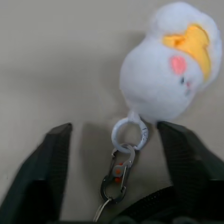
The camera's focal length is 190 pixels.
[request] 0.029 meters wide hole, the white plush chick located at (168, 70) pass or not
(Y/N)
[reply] N
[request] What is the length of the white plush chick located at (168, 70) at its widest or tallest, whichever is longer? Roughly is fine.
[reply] 0.07 meters
